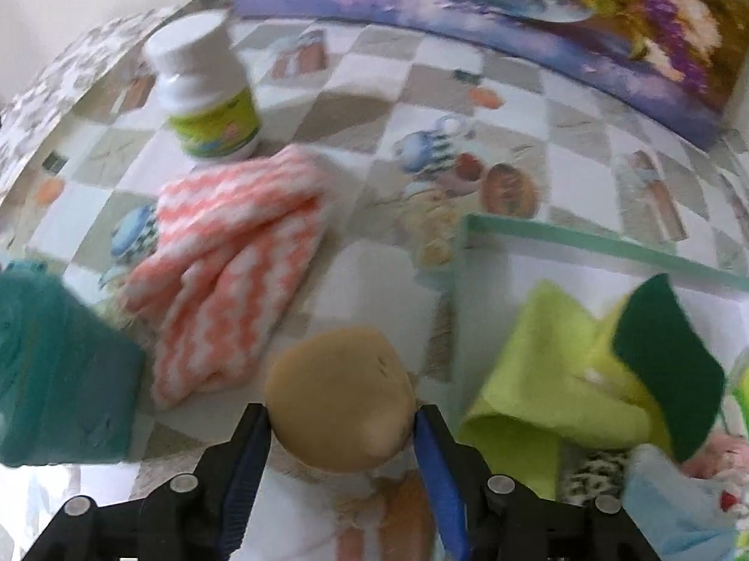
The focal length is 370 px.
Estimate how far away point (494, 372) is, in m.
0.147
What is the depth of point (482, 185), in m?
0.216
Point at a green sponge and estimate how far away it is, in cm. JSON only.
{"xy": [657, 342], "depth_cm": 14.1}
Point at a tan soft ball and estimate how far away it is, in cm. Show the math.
Pixel: (339, 397)
Edge pixels: (272, 425), (408, 380)
Span in pixels = sqrt((408 - 272)^2 + (425 - 380)^2) = 143 px
True span ≈ 4.5 cm
Distance from the camera = focal length * true span / span in pixels = 370 * 4.5 / 143 = 11.6 cm
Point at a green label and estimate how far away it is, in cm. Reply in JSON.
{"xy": [221, 130], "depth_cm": 19.9}
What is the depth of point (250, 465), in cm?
9.2
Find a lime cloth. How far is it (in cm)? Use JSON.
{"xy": [532, 405], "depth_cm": 12.9}
